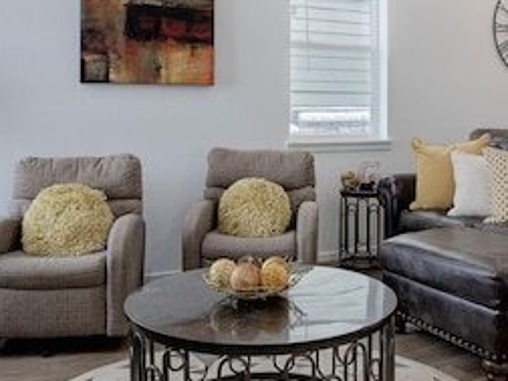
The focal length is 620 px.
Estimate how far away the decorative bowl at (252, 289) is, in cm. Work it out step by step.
Edges: (204, 280), (301, 280)
Actual size ≈ 32.0 cm
Size in pixels = 301 - 204 = 97 px
Depth = focal length * actual size / size in pixels = 620 * 32.0 / 97 = 204.5 cm
